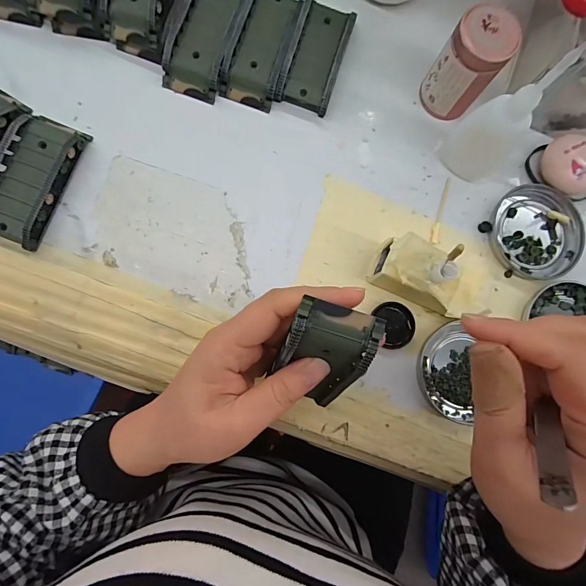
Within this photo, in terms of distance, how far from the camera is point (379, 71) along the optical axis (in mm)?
330

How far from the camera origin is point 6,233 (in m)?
0.263

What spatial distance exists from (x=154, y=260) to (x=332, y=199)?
148mm

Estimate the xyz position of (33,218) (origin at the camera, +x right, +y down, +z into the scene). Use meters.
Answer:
(-0.183, -0.051, 0.260)

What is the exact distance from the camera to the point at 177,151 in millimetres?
299

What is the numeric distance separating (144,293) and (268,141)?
157mm

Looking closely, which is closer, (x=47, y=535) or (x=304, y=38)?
(x=47, y=535)

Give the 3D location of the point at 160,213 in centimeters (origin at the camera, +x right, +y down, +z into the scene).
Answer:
(-10.3, -6.0, 28.7)

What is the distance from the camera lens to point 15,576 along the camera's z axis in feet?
0.695

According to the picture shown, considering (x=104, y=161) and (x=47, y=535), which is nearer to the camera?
(x=47, y=535)

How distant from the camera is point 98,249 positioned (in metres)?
0.276

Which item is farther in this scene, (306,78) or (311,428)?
(306,78)

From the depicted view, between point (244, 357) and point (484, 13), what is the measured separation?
289mm

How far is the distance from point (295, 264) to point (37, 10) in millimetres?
271

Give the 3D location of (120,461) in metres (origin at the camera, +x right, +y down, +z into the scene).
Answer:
(-0.105, 0.103, 0.213)

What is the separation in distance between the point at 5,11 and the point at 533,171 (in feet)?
1.459

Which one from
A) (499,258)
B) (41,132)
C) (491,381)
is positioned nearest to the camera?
(491,381)

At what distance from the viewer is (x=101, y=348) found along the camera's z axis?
26.0 centimetres

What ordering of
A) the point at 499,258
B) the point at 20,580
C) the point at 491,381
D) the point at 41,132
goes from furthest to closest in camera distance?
the point at 499,258
the point at 41,132
the point at 20,580
the point at 491,381

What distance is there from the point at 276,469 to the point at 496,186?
0.343 metres

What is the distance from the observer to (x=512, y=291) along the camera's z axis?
306 millimetres

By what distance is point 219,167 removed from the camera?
301 mm

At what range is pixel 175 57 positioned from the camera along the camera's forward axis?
11.65 inches
